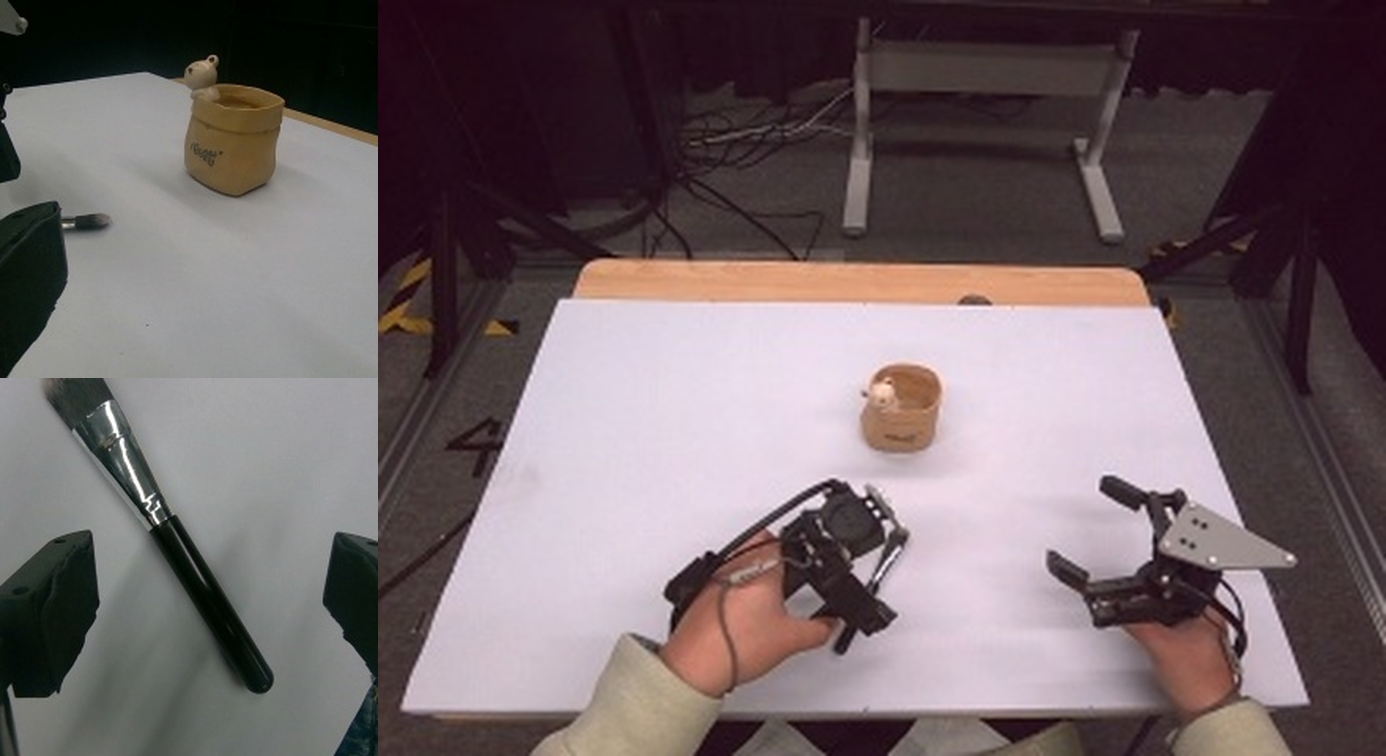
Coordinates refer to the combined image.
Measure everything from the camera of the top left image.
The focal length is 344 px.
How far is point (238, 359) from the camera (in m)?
0.167
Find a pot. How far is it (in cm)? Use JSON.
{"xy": [233, 142], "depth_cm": 27.3}
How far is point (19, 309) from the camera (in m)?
0.067
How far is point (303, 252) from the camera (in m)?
0.239
